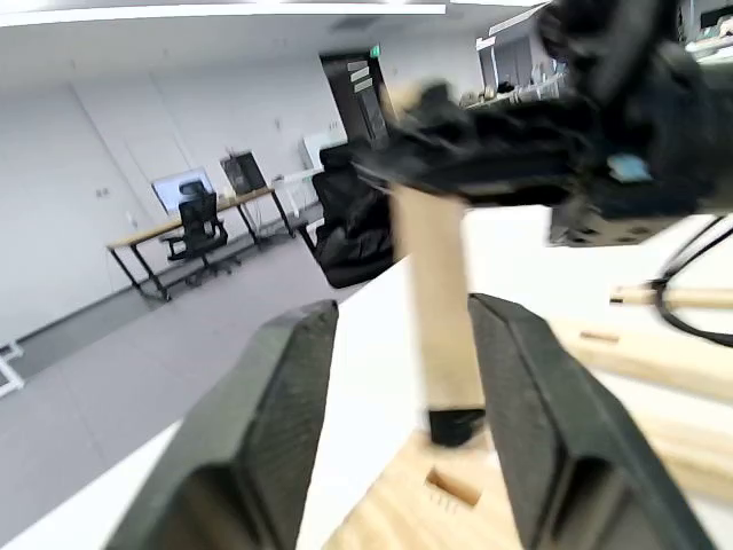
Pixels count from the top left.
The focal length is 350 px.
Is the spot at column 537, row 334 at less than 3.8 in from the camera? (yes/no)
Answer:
yes
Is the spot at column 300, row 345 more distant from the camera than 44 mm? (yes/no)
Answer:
yes
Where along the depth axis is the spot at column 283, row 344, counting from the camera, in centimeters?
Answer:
about 7 cm
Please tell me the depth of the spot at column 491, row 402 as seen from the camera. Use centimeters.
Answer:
about 8 cm
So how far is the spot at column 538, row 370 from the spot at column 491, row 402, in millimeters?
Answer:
about 24 mm
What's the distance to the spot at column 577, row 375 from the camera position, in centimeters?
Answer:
about 6 cm
